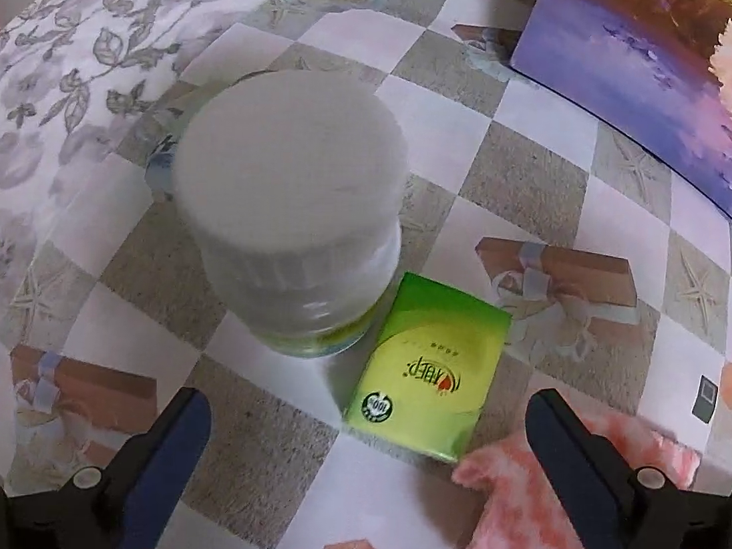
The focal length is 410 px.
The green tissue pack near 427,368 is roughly 5 centimetres across.
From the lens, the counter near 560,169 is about 21 centimetres away.
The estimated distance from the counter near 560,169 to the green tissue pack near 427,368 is 15 centimetres.
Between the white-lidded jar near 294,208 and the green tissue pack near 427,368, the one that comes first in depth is the white-lidded jar.
